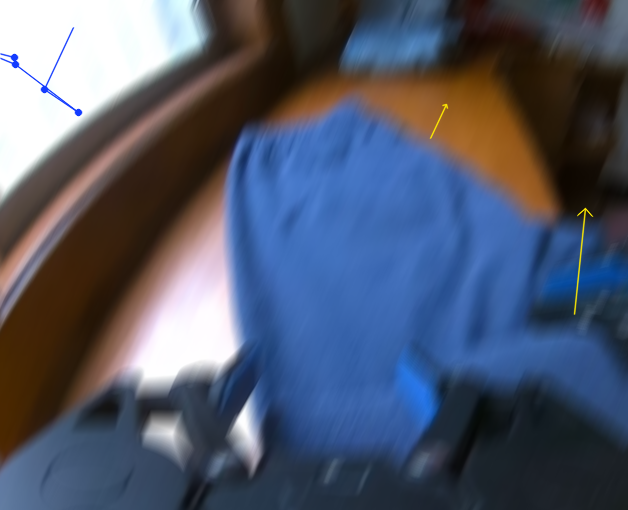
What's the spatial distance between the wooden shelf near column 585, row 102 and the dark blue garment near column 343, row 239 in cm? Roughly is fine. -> The wooden shelf near column 585, row 102 and the dark blue garment near column 343, row 239 sit about 162 cm from each other.
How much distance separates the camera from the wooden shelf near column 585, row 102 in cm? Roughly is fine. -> In this image, the depth of the wooden shelf near column 585, row 102 is roughly 107 cm.
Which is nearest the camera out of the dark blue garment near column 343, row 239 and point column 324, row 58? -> Of the dark blue garment near column 343, row 239 and point column 324, row 58, the shallower in depth is the dark blue garment near column 343, row 239.
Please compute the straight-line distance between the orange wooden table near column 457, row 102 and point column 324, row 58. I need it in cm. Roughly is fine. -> distance from the orange wooden table near column 457, row 102 to point column 324, row 58 is roughly 52 cm
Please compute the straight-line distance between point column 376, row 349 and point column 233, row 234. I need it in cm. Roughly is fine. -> distance from point column 376, row 349 to point column 233, row 234 is roughly 19 cm
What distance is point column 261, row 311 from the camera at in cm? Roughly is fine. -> The picture puts point column 261, row 311 at a depth of 26 cm.
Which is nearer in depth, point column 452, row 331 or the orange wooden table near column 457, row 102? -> When point column 452, row 331 and the orange wooden table near column 457, row 102 are compared by distance to the camera, the closer is point column 452, row 331.
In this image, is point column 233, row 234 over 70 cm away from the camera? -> no
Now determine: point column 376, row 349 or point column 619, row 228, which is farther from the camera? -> Of point column 376, row 349 and point column 619, row 228, the one farther from the camera is point column 619, row 228.
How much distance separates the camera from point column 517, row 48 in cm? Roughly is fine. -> Measured from the camera, point column 517, row 48 is 82 cm away.
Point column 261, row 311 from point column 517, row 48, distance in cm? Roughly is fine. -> The vector from point column 261, row 311 to point column 517, row 48 has a length of 117 cm.
